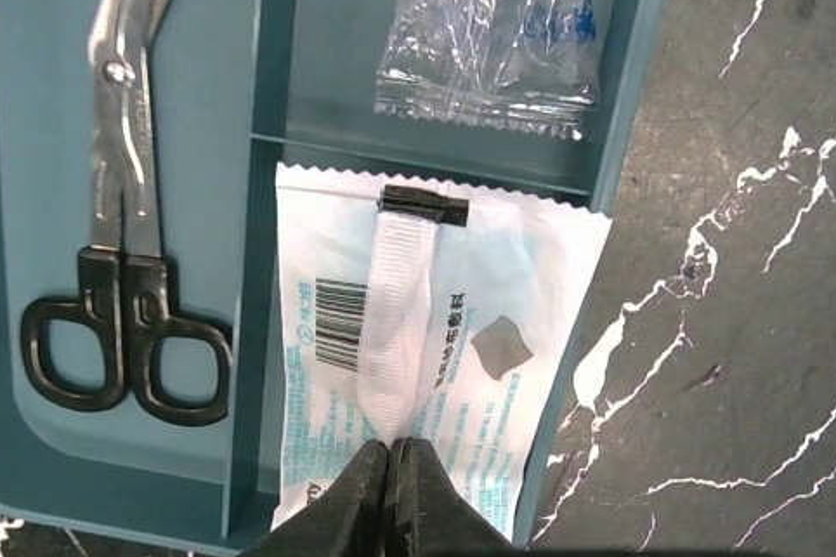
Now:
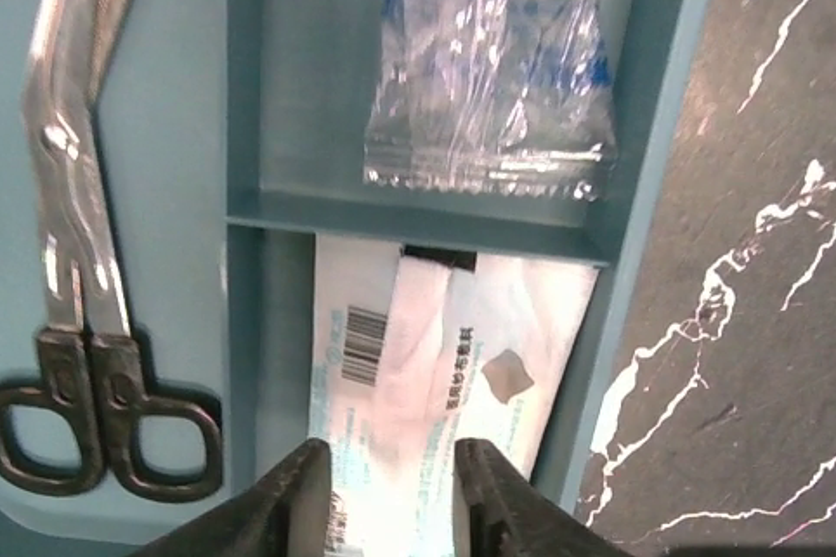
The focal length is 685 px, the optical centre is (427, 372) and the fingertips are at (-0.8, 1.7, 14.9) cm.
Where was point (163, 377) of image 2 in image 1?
[185, 302]
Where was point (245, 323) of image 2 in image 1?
[261, 245]
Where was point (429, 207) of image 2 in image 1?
[431, 136]
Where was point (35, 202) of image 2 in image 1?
[92, 129]
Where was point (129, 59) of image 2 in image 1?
[183, 5]
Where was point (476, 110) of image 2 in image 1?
[473, 50]
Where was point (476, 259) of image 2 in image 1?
[468, 209]
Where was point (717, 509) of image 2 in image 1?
[703, 475]
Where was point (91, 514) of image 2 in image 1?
[108, 434]
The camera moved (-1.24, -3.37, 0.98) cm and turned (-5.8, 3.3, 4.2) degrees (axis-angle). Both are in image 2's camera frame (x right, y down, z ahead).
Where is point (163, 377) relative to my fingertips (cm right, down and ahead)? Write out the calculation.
In image 1: (185, 302)
Lens distortion: small
With the camera's turn undone = (185, 302) rotated by (5.8, -3.3, -4.2) degrees = (128, 249)
Shift in y = 249 - 377 = -128 px
Pixels from centre = 249 - 372 = -123 px
Depth = (focal length * move down - pixels from centre * move ahead) / shift = (685 * (-3.37) - (-123) * 0.98) / (-128) = (-2308.45 - (-120.54)) / (-128) = -2187.91 / (-128) = 17.1 cm
Right of the camera = (x - centre x) * depth / focal length = (163 - 427) * 17.1 / 685 = -6.6 cm
Down from the camera = (y - centre y) * depth / focal length = (377 - 372) * 17.1 / 685 = 0.1 cm
From the fingertips = (right, down, depth) - fingertips = (-6.6, 0.1, 17.1) - (-0.8, 1.7, 14.9) = (-5.8, -1.6, 2.2) cm
If I closed now, would that point be between the fingertips? no
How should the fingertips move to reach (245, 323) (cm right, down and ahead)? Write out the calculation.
In image 1: (261, 245)
Lens distortion: small
With the camera's turn undone = (261, 245) rotated by (5.8, -3.3, -4.2) degrees = (202, 184)
Shift in y = 184 - 323 = -139 px
Pixels from centre = 184 - 372 = -188 px
Depth = (focal length * move down - pixels from centre * move ahead) / shift = (685 * (-3.37) - (-188) * 0.98) / (-139) = (-2308.45 - (-184.24)) / (-139) = -2124.21 / (-139) = 15.3 cm
Right of the camera = (x - centre x) * depth / focal length = (245 - 427) * 15.3 / 685 = -4.1 cm
Down from the camera = (y - centre y) * depth / focal length = (323 - 372) * 15.3 / 685 = -1.1 cm
From the fingertips = (right, down, depth) - fingertips = (-4.1, -1.1, 15.3) - (-0.8, 1.7, 14.9) = (-3.3, -2.8, 0.4) cm
If I closed now, would that point be between the fingertips? no
